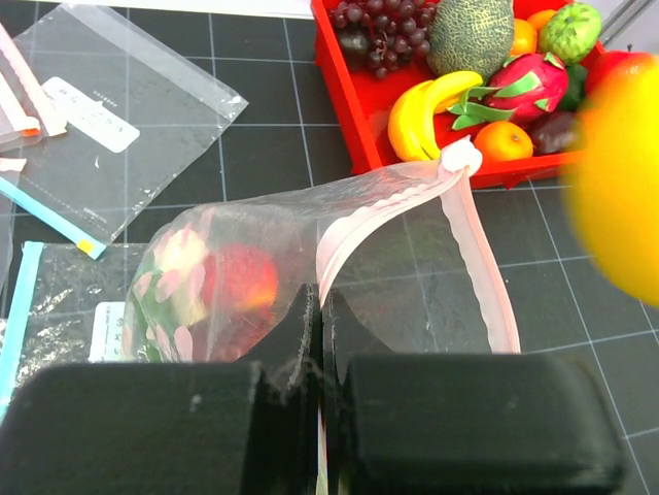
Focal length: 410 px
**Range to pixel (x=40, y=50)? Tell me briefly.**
Looking through the camera, pixel (x=40, y=50) is about 19 inches away.

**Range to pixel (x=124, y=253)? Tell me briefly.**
Looking through the camera, pixel (x=124, y=253) is about 16 inches away.

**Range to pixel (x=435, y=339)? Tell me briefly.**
Looking through the camera, pixel (x=435, y=339) is about 8 inches away.

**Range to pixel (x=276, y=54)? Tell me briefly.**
Looking through the camera, pixel (x=276, y=54) is about 22 inches away.

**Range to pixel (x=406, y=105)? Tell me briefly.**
Looking through the camera, pixel (x=406, y=105) is about 19 inches away.

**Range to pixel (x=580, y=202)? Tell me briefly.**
Looking through the camera, pixel (x=580, y=202) is about 5 inches away.

